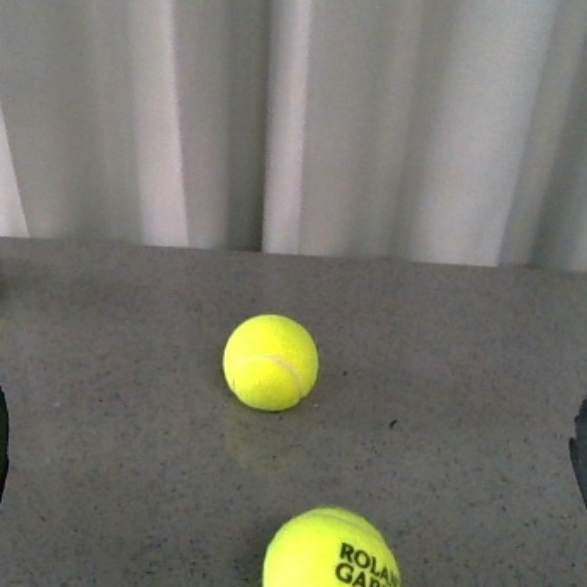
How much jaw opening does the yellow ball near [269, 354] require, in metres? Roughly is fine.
0.07 metres
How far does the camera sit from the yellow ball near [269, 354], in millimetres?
458 millimetres
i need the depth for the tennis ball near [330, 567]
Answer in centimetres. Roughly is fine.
31 centimetres
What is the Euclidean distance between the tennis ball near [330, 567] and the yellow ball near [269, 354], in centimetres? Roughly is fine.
17 centimetres
